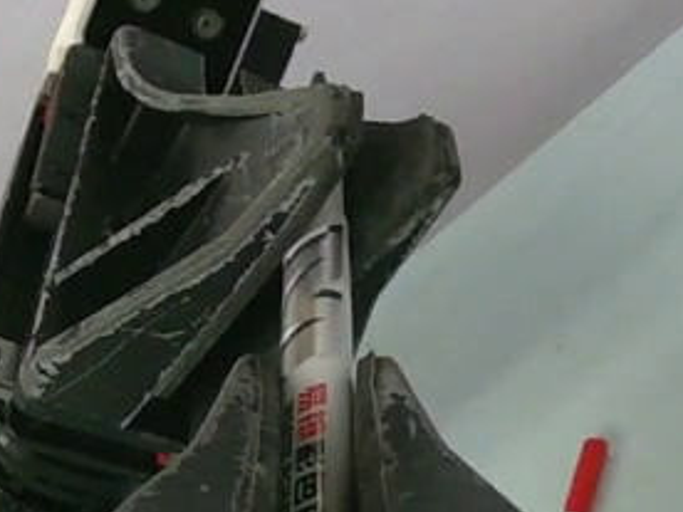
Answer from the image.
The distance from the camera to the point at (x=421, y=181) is 148 mm.
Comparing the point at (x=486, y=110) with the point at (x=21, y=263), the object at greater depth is the point at (x=486, y=110).
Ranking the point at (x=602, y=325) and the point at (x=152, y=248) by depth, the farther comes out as the point at (x=602, y=325).
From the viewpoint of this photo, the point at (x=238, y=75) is 288 mm away.
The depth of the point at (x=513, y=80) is 782 mm.
